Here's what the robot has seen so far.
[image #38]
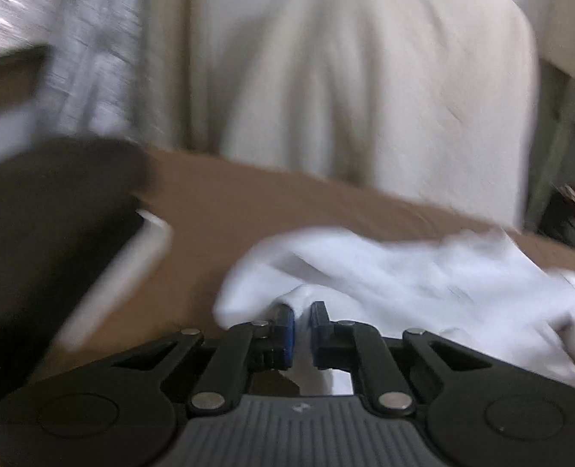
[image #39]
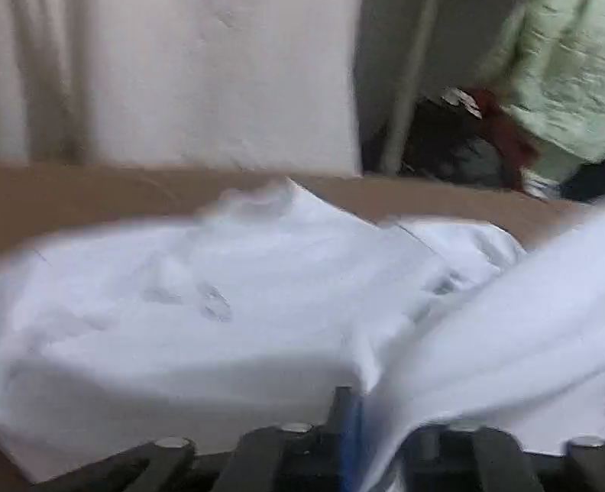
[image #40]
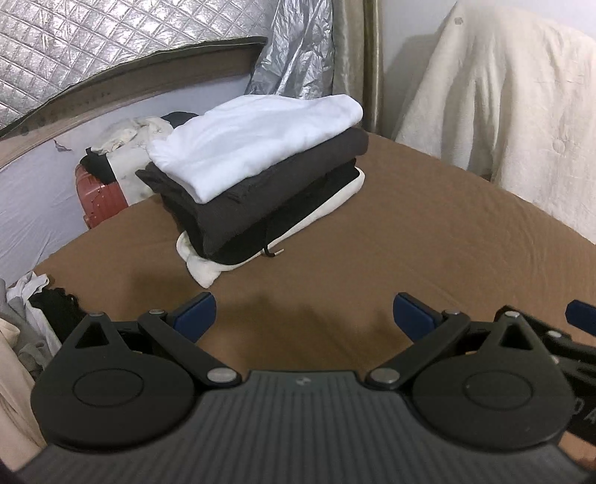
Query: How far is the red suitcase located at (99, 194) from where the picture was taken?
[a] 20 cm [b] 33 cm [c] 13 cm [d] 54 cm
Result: d
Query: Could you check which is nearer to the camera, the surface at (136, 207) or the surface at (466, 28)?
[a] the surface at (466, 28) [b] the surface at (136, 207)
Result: b
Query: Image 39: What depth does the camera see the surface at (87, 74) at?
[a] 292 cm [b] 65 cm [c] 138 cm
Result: b
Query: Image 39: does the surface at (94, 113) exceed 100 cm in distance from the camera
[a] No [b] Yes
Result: a
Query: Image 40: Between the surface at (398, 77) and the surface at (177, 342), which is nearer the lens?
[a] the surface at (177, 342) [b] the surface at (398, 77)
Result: a
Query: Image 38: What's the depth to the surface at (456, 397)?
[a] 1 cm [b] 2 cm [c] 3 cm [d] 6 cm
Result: d
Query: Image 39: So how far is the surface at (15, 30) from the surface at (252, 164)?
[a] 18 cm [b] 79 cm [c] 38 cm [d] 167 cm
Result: c
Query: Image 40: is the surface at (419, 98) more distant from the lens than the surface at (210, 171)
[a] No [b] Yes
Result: b
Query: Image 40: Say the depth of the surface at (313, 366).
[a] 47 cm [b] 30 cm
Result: b
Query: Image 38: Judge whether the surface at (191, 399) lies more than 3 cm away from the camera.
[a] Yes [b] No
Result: a
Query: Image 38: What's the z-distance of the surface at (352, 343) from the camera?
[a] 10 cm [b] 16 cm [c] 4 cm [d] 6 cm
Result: a
